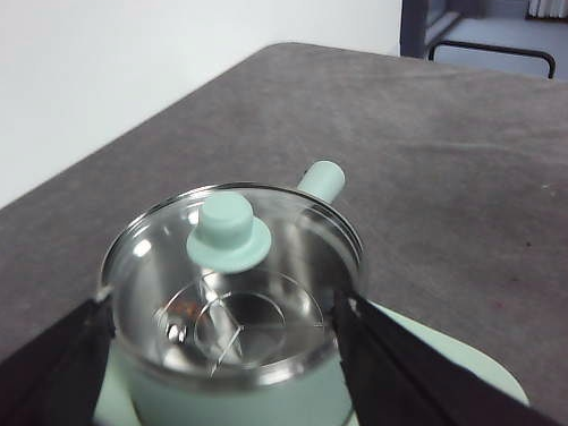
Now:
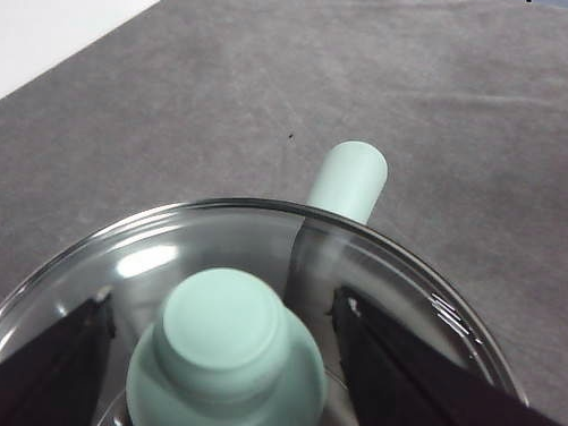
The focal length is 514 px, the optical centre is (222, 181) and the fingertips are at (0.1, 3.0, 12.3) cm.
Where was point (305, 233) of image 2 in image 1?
[284, 202]
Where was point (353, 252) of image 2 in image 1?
[309, 211]
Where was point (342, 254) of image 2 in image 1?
[303, 212]
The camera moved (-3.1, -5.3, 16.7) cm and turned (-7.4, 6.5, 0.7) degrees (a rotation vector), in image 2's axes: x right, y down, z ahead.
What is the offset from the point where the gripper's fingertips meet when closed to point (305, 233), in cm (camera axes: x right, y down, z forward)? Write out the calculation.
Same point in image 1: (284, 202)
Lens distortion: small
Without the rotation = (284, 202) rotated by (7.4, -6.5, -0.7) degrees = (225, 135)
Disparity in y = 135 - 233 = -98 px
Pixels from centre = 135 - 181 = -46 px
Depth = (focal length · move down - pixels from centre · move ahead) / disparity = (514 · (-5.3) - (-46) · 16.7) / (-98) = (-2724.2 - (-768.2)) / (-98) = -1956 / (-98) = 20.0 cm
Right of the camera = (x - centre x) · depth / focal length = (305 - 222) · 20.0 / 514 = 3.2 cm
Down from the camera = (y - centre y) · depth / focal length = (233 - 181) · 20.0 / 514 = 2.0 cm
From the fingertips = (right, down, depth) - fingertips = (3.2, 2.0, 20.0) - (0.1, 3.0, 12.3) = (3.1, -1.0, 7.7) cm
Between the fingers? no
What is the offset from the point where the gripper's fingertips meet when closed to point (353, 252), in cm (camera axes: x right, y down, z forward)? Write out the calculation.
Same point in image 1: (309, 211)
Lens distortion: small
Without the rotation = (309, 211) rotated by (7.4, -6.5, -0.7) degrees = (250, 144)
Disparity in y = 144 - 252 = -108 px
Pixels from centre = 144 - 181 = -37 px
Depth = (focal length · move down - pixels from centre · move ahead) / disparity = (514 · (-5.3) - (-37) · 16.7) / (-108) = (-2724.2 - (-617.9)) / (-108) = -2106.3 / (-108) = 19.5 cm
Right of the camera = (x - centre x) · depth / focal length = (353 - 222) · 19.5 / 514 = 5.0 cm
Down from the camera = (y - centre y) · depth / focal length = (252 - 181) · 19.5 / 514 = 2.7 cm
From the fingertips = (right, down, depth) - fingertips = (5.0, 2.7, 19.5) - (0.1, 3.0, 12.3) = (4.9, -0.3, 7.2) cm
Between the fingers? no
